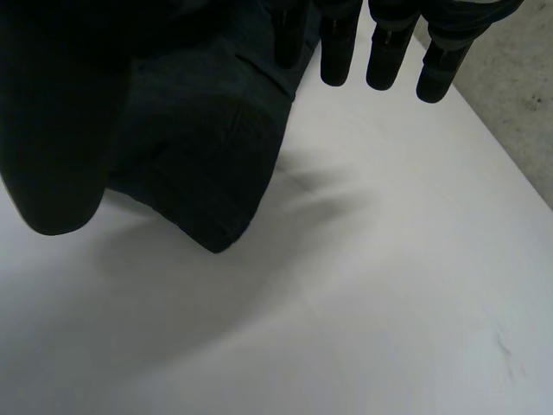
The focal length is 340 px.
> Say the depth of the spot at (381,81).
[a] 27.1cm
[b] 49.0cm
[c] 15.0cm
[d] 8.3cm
[c]
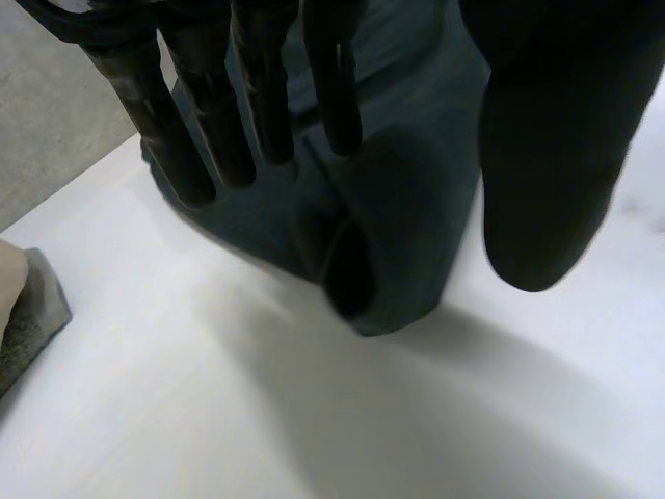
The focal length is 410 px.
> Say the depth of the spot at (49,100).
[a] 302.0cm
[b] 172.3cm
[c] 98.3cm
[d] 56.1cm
[d]
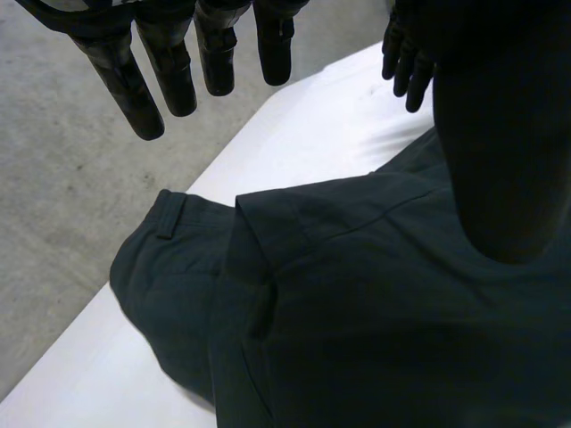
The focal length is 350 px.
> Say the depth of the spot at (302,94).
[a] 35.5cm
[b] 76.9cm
[b]
